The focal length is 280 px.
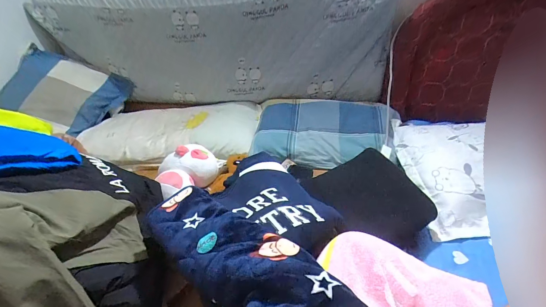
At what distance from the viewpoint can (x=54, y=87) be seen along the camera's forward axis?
41.61 inches

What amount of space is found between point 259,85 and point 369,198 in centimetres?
66.1

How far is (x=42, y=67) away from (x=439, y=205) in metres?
1.528

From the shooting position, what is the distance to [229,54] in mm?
1101

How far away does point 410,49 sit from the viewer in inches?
41.96

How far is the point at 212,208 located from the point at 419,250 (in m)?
0.489

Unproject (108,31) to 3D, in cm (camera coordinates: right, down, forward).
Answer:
(-66.7, -49.5, 112.0)

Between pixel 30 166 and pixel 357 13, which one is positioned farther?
pixel 357 13

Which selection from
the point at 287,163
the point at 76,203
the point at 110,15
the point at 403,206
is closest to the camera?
the point at 76,203

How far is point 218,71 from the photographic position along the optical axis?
1.153m

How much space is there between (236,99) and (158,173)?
1.663 ft

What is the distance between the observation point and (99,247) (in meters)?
0.517

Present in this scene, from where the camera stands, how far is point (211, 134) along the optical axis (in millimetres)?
1058

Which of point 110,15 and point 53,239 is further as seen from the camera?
point 110,15

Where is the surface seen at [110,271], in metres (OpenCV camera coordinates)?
(-0.290, 0.212, 0.494)

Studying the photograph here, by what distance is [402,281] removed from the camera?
0.438 m

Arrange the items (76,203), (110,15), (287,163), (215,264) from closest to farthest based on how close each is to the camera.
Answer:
(215,264), (76,203), (287,163), (110,15)

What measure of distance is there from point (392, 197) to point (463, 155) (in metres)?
0.264

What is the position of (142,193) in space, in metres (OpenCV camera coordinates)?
(-0.318, 0.098, 0.673)

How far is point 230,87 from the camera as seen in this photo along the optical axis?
119.8 centimetres

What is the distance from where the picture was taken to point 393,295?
418 mm

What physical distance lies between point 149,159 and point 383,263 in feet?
2.765
